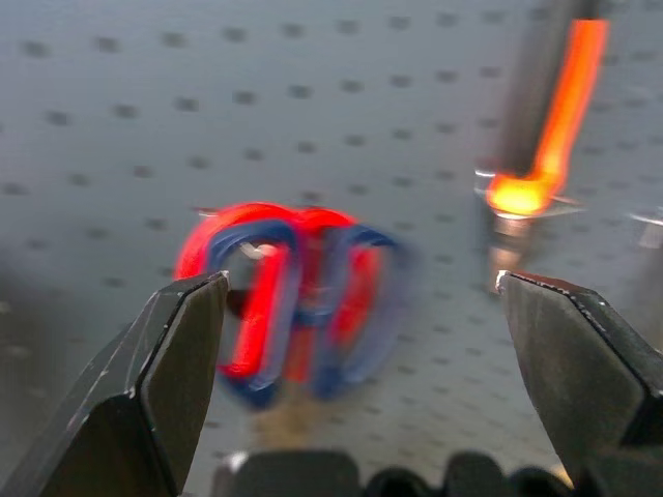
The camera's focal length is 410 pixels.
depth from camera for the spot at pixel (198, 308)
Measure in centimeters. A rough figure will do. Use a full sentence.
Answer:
The distance from the camera to the spot at pixel (198, 308) is 8 cm.
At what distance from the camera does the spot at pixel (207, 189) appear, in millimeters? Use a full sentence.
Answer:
The distance from the camera to the spot at pixel (207, 189) is 184 mm.
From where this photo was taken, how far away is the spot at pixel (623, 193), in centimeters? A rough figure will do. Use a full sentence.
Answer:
The spot at pixel (623, 193) is at a depth of 25 cm.
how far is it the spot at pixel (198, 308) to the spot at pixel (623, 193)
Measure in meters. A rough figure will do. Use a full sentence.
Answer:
The vector from the spot at pixel (198, 308) to the spot at pixel (623, 193) has a length of 0.27 m.
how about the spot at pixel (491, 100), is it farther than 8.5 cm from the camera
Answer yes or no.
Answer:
yes
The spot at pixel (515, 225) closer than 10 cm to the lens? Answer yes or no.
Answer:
no
